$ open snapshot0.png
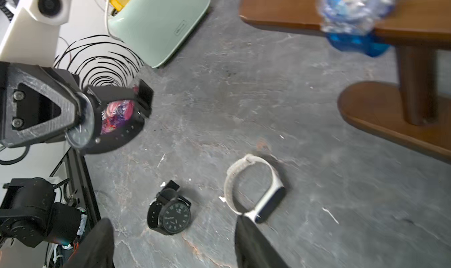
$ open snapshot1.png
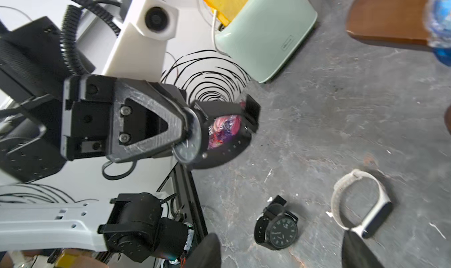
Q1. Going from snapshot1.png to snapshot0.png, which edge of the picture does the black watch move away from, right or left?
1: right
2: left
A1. 1: right

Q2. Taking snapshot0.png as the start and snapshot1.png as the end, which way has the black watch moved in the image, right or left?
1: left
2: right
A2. 2: right

